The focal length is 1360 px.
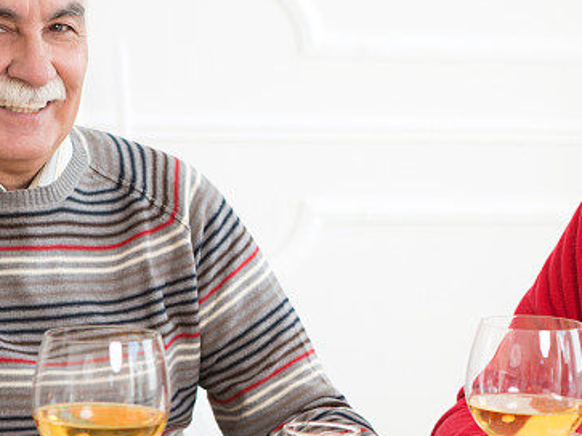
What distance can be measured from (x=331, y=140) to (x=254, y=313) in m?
1.35

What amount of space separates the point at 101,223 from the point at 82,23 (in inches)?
10.9

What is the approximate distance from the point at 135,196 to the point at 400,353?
150 centimetres

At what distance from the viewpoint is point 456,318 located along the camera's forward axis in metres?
3.31

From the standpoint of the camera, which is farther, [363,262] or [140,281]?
[363,262]

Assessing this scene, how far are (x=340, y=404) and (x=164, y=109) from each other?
4.77ft

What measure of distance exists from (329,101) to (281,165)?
0.19m

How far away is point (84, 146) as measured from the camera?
1944mm

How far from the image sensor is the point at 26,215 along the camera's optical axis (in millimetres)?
1847

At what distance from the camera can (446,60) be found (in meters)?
3.26

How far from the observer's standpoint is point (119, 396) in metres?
1.12

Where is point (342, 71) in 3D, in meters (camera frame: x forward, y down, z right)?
(3.22, -0.34, 0.12)

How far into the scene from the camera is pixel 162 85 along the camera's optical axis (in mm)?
3144

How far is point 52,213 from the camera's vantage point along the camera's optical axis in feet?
6.11

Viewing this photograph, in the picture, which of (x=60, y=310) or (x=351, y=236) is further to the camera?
(x=351, y=236)

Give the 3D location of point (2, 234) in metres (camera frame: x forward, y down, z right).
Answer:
(1.83, 0.02, -0.38)

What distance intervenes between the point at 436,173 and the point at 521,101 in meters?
0.28

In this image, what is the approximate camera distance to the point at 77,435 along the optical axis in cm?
113

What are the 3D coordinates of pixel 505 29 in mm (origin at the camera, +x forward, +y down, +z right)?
(3293, -458, 521)

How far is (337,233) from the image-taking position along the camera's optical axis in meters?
3.24
